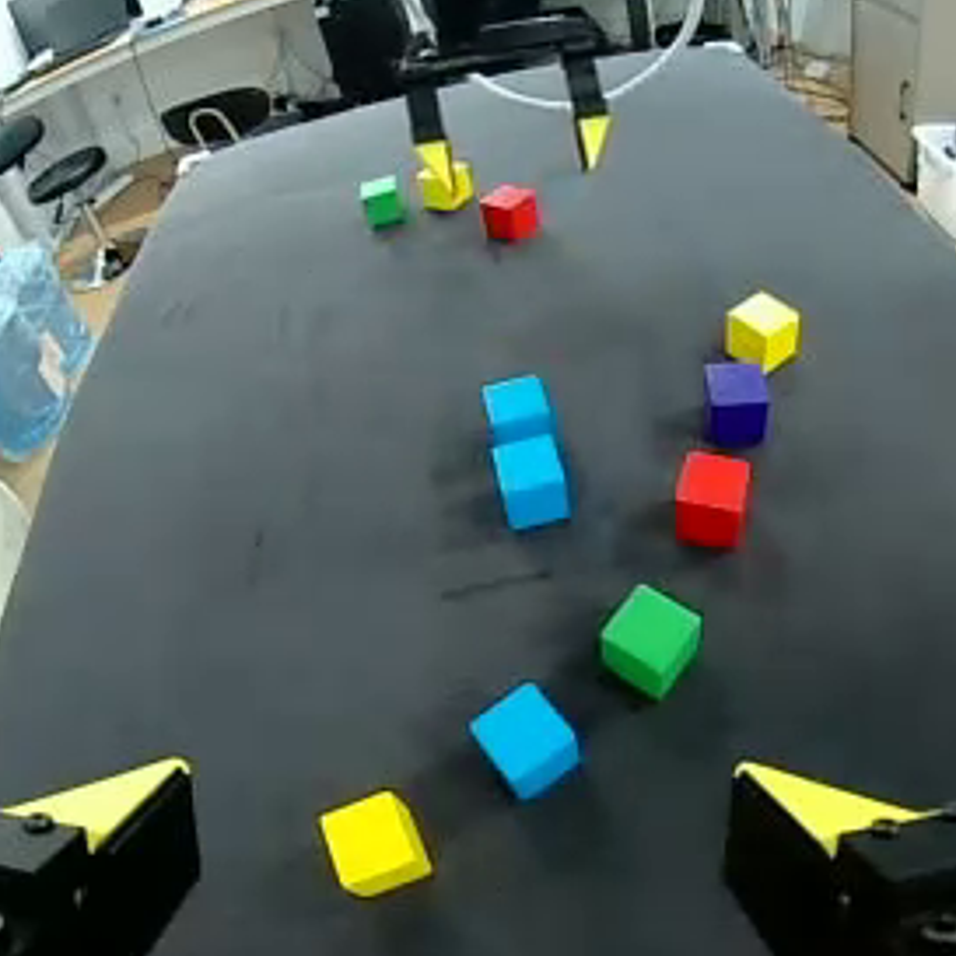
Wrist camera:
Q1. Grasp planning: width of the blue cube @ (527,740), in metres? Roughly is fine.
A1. Around 0.03 m.

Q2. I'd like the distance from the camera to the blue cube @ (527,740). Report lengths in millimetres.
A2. Around 266 mm.

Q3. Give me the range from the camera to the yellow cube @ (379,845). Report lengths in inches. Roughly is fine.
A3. Around 10 in.

